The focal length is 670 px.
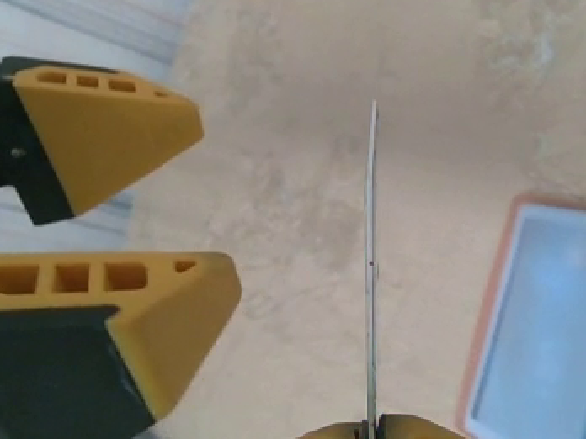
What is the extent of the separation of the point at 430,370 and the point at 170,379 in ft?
0.564

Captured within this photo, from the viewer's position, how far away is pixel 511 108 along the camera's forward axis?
0.977ft

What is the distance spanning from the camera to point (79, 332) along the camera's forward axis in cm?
14.7

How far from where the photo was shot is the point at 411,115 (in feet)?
1.187

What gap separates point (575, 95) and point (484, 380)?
0.126 meters

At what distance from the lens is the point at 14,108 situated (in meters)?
0.244

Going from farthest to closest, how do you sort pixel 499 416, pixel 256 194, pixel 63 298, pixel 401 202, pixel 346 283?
pixel 256 194 → pixel 346 283 → pixel 401 202 → pixel 499 416 → pixel 63 298

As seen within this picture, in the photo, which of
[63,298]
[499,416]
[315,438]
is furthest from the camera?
[499,416]

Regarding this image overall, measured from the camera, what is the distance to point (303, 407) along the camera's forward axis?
0.387 meters

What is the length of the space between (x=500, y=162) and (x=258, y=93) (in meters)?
0.286

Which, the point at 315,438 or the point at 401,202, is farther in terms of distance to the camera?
the point at 401,202

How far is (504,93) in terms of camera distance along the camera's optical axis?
0.995 ft

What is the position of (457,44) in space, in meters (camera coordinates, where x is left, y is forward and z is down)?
(-0.087, 0.342, -0.093)

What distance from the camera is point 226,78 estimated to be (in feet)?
2.011

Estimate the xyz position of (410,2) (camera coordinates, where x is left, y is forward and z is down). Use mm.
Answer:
(-70, 388, -130)

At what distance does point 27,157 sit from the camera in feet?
0.833

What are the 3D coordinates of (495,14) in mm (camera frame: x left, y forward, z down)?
(-102, 321, -103)

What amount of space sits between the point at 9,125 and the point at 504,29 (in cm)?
22.1

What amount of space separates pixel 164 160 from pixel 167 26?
1.937ft

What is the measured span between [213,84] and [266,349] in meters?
0.296

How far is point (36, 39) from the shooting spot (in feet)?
2.465

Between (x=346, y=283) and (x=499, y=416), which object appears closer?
(x=499, y=416)

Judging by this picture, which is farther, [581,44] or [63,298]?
[581,44]
